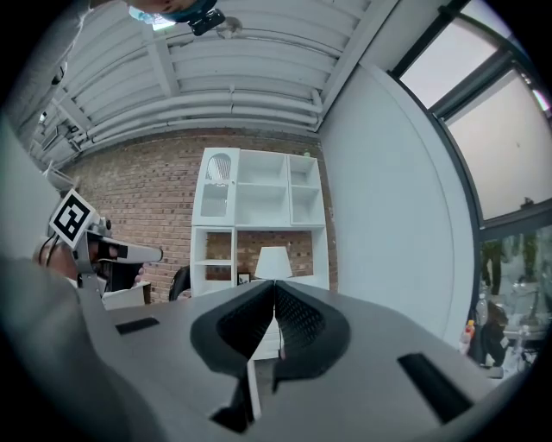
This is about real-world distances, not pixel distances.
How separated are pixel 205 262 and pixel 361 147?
5.143 feet

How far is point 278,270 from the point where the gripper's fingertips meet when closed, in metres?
0.602

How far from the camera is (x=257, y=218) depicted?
3.809ft

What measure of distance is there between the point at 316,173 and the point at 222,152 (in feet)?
2.747

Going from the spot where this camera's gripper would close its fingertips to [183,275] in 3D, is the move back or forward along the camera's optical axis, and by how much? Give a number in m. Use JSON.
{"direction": "forward", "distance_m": 0.562}

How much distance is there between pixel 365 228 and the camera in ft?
3.154

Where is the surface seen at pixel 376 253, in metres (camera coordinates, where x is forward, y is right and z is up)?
(0.833, 0.759, -0.257)

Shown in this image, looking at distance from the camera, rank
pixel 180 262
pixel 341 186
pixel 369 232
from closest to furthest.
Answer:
pixel 369 232 < pixel 180 262 < pixel 341 186

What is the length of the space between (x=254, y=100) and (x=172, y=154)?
1.120 meters

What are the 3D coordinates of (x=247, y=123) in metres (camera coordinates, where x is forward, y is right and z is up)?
(1.440, -0.379, 1.233)

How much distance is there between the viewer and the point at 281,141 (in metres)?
1.519

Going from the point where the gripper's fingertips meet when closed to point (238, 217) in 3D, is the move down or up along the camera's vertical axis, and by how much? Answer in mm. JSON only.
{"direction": "up", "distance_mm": 66}

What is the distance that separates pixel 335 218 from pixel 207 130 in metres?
1.909

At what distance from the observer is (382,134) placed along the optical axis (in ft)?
2.352

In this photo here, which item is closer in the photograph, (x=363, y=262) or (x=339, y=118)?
(x=363, y=262)

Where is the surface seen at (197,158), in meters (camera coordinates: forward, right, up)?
(1.264, -0.898, 0.692)

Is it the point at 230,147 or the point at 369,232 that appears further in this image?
the point at 230,147

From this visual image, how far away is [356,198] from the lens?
106.5 cm

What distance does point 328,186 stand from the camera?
1485 millimetres

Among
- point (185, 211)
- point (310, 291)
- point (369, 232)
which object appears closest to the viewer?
point (310, 291)

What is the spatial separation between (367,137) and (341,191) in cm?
57.9

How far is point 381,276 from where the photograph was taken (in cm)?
76.0

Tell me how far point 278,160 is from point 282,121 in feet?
2.321

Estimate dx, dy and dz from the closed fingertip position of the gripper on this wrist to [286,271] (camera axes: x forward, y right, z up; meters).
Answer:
(0.579, 0.063, -0.232)

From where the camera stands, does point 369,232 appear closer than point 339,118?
Yes

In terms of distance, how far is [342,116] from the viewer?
3.698ft

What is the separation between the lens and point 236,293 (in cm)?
8.2
